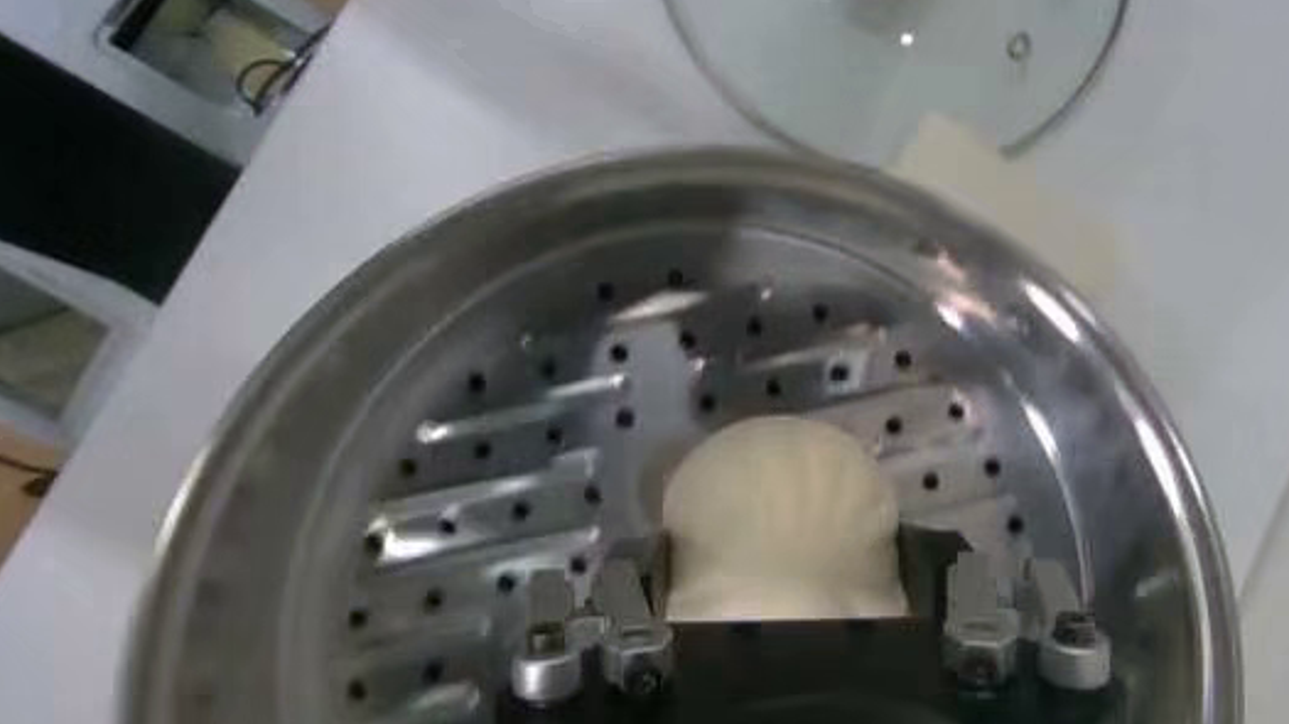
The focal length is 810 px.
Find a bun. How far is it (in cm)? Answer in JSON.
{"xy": [779, 521], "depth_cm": 22.5}
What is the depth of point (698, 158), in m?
0.24
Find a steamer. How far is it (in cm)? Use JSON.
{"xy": [1130, 474], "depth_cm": 25.2}
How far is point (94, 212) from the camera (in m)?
0.77
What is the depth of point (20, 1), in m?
0.88
